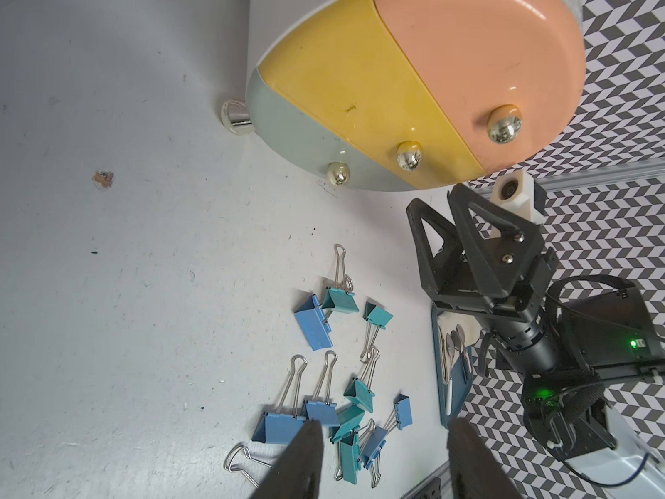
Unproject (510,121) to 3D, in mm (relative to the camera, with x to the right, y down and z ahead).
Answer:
(123, -83, 181)

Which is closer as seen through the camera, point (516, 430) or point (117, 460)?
point (117, 460)

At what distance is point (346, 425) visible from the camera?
343 millimetres

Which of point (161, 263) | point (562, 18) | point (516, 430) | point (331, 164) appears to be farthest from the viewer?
point (516, 430)

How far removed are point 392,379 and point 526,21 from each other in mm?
453

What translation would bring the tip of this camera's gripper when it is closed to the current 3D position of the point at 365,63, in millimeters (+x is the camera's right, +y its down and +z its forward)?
(5, -150, 65)

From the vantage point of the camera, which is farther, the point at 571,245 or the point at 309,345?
the point at 571,245

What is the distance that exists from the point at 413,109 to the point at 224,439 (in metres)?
0.291

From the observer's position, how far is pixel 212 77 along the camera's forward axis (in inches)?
10.29

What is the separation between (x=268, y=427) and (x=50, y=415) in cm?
15.1

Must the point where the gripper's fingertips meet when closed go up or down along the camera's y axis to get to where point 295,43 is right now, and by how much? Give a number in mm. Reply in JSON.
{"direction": "up", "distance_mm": 155}

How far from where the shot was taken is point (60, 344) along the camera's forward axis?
0.186 m

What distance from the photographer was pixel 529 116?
0.191m

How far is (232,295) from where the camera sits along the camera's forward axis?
26.4cm

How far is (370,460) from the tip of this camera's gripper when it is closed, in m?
0.374

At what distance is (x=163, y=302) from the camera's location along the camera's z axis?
0.225 metres

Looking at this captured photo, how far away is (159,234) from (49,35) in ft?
0.376

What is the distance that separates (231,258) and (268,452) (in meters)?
0.183

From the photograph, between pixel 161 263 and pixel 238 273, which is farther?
pixel 238 273

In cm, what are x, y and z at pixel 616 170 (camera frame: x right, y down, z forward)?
(73.9, -19.8, 64.0)

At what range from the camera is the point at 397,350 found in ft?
1.561

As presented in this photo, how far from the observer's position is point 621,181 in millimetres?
643

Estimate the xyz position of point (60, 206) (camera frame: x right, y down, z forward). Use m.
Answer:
(-0.157, -0.023, 0.191)

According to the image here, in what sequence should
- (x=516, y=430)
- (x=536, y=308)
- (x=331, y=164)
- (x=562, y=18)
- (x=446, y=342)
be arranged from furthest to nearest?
1. (x=516, y=430)
2. (x=446, y=342)
3. (x=331, y=164)
4. (x=536, y=308)
5. (x=562, y=18)

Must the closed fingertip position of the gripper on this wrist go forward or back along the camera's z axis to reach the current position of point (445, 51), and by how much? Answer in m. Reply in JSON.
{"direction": "forward", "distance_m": 0.053}

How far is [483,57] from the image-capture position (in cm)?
14.7

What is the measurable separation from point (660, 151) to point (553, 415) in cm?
75.3
